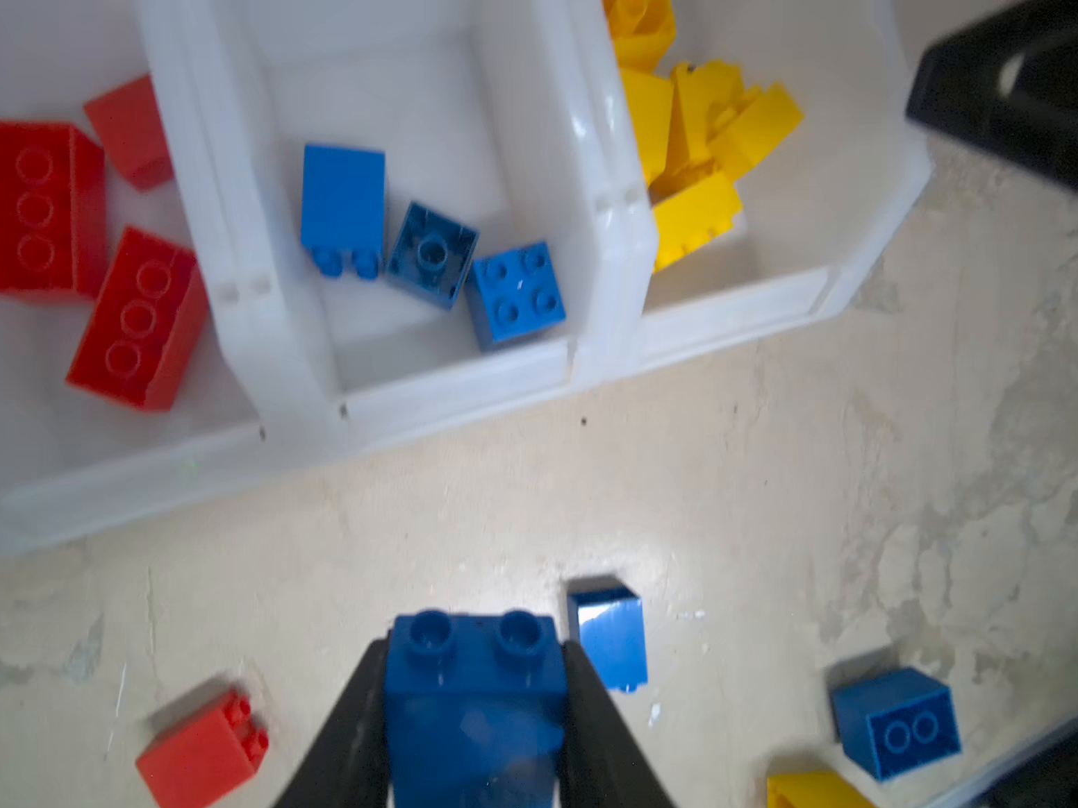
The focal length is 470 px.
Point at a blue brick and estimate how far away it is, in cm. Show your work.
Location: (894, 713)
Edges: (842, 741), (951, 706)
Apparent size = √((951 − 842)² + (741 − 706)²) = 114 px
Actual size ≈ 5.4 cm
Distance from the camera = focal length × actual size ÷ apparent size = 470 × 5.4 ÷ 114 = 22.3 cm
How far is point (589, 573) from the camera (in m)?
0.230
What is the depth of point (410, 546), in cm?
22.0
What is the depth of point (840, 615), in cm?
24.4
